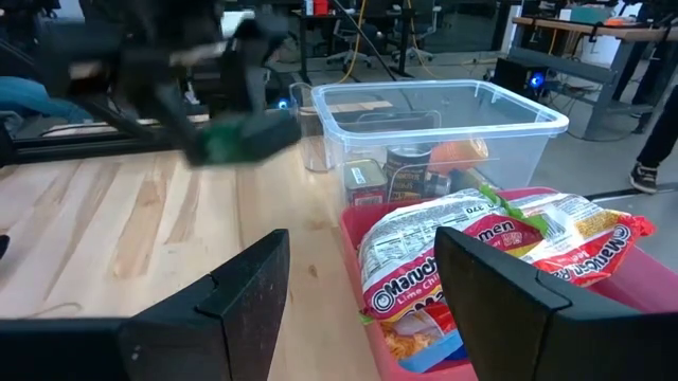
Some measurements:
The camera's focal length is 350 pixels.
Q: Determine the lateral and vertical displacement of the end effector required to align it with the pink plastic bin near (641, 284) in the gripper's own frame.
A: right: 27.2 centimetres; down: 13.7 centimetres
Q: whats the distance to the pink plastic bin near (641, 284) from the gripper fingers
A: approx. 35.0 centimetres
